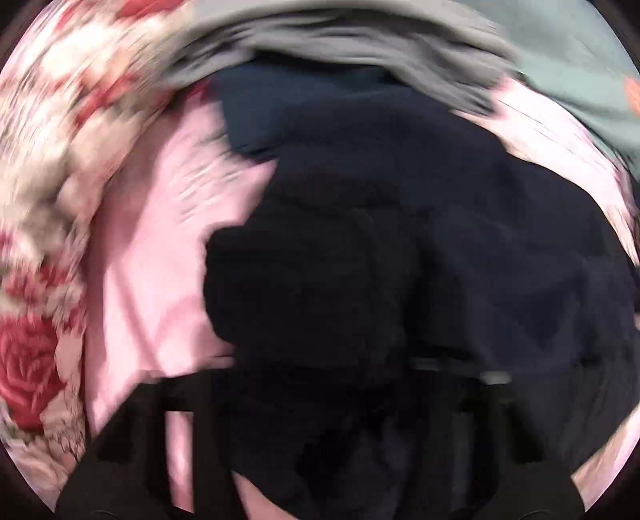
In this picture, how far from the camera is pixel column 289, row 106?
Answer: Around 13.8 centimetres
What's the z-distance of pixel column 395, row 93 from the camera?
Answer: Around 13.5 centimetres
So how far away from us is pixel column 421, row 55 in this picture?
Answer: Around 11.7 centimetres
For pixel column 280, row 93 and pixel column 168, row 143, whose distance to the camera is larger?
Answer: Pixel column 168, row 143
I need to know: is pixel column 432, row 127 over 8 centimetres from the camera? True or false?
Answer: True
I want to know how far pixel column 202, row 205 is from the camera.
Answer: Around 15.9 centimetres
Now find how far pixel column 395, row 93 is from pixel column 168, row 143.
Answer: Around 18.7 centimetres
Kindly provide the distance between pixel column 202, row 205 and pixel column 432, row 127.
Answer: Around 16.5 centimetres
